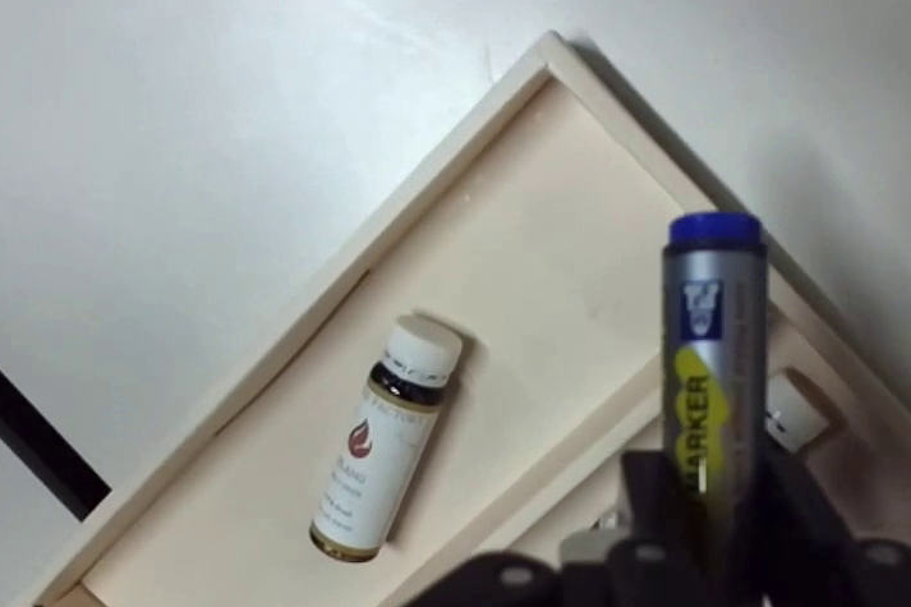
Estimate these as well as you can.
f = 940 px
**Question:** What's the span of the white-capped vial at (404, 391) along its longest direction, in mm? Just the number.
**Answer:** 81

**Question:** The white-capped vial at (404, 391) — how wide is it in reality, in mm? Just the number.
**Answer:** 22

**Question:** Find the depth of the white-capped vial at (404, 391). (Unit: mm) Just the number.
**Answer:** 276

